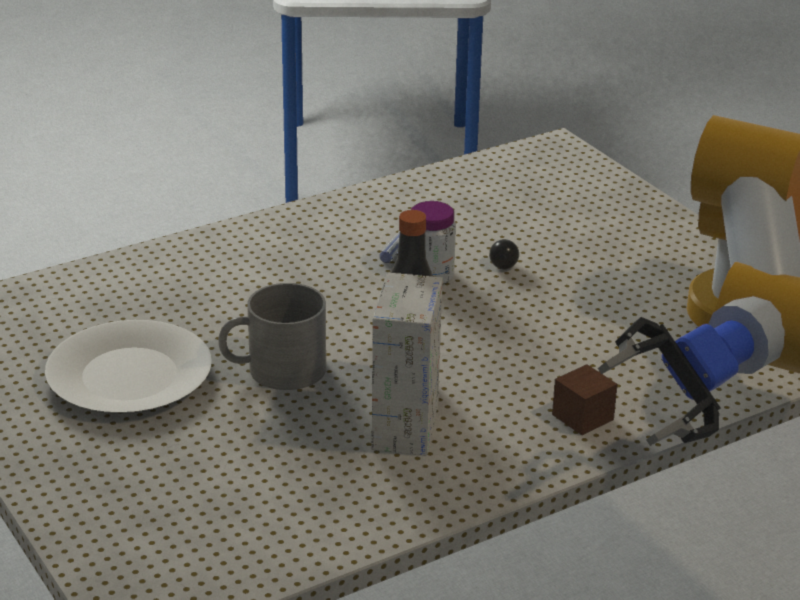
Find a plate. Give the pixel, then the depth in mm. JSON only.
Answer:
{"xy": [128, 365], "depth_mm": 2032}

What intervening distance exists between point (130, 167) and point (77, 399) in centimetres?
188.0

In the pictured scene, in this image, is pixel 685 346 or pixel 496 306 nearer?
pixel 685 346

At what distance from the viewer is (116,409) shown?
1.934m

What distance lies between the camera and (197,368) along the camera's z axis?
201.2cm

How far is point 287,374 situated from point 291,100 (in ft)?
5.258

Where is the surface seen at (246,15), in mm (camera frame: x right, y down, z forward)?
(-408, -757, 4525)

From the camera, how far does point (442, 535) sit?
1.780m

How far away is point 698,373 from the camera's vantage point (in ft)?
5.874

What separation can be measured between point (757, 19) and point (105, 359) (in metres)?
2.954

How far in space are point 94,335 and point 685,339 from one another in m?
0.727

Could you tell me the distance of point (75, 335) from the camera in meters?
2.062

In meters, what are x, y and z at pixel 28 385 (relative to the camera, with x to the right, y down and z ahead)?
(-0.437, 0.101, 2.001)

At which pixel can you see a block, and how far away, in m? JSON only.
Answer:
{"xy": [584, 399], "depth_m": 1.908}

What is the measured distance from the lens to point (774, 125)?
4.007m

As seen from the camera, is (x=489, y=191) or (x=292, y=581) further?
(x=489, y=191)

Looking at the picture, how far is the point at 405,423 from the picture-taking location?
1.878 meters

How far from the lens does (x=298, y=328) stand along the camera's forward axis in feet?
6.426

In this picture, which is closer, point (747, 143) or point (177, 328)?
point (747, 143)
